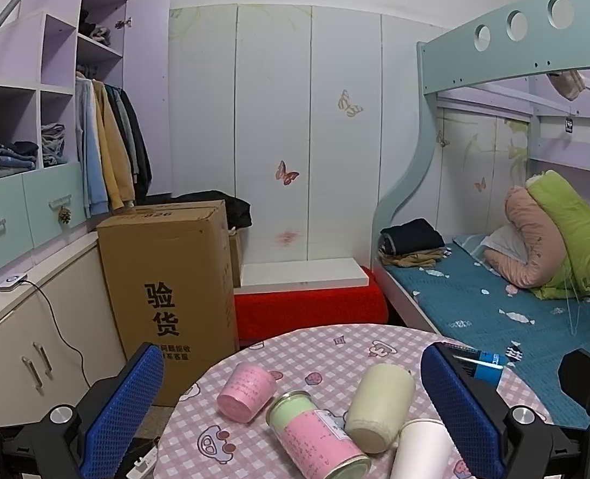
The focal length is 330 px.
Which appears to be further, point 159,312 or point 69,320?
point 159,312

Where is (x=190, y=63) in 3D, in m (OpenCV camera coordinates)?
(-0.546, -0.934, 1.520)

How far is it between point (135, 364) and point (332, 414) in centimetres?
40.2

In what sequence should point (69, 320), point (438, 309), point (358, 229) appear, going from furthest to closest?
point (358, 229)
point (438, 309)
point (69, 320)

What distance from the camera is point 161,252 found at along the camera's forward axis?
1.057 m

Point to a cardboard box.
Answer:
[170, 283]

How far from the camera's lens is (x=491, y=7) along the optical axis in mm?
1537

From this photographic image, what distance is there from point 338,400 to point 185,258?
30.72 inches

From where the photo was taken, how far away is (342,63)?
1.603m

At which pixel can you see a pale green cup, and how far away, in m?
[380, 408], 0.343 m

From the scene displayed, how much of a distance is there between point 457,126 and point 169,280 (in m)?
1.748

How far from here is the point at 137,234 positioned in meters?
1.029

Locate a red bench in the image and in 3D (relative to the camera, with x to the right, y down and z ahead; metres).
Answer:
(308, 304), at (0.066, 0.309, 1.550)

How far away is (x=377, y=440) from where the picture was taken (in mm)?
324

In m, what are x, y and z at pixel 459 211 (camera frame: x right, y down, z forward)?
(1.023, -0.182, 1.891)

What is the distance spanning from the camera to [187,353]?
46.69 inches

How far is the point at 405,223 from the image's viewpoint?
1878 mm

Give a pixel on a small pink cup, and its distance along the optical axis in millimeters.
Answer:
(246, 392), 400 millimeters

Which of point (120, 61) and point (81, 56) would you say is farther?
point (120, 61)

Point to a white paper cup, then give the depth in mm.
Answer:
(418, 463), 269 mm

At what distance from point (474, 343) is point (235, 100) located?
155.2cm

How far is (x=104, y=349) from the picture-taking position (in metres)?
1.025
